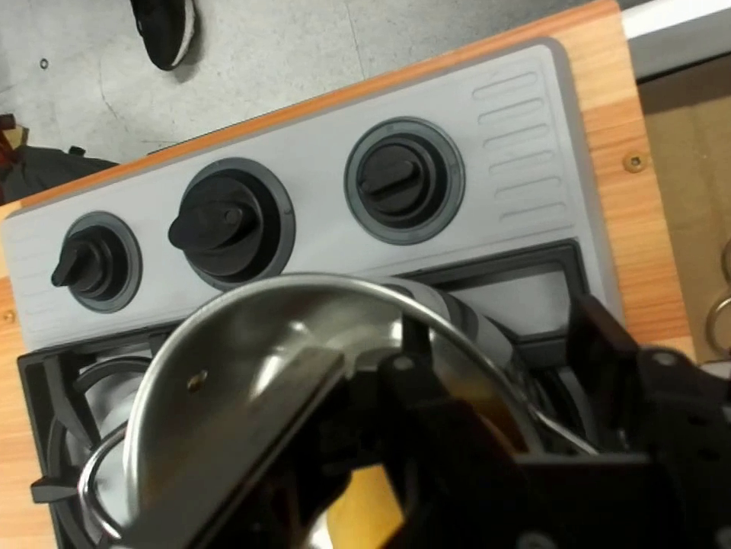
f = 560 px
Q1. What is the depth value of point [686, 206] in mm?
A1. 268

Q2. Quick one: how much further out is point [55, 119] than point [159, 274] in mm?
A2. 779

Q3. How far does point [73, 121] lie from the point of view of this shot in mm?
A3. 1034

Q4. Find the distance between point [678, 212] and the camera. Answer in mm.
A4. 270

Q5. What depth does the camera see point [122, 210] at in mm?
A5. 276

Q6. distance from point [686, 206] to point [159, 274] in mm?
A6. 258

Q7. What's the depth of point [69, 396] in this frame in mm?
A7. 278

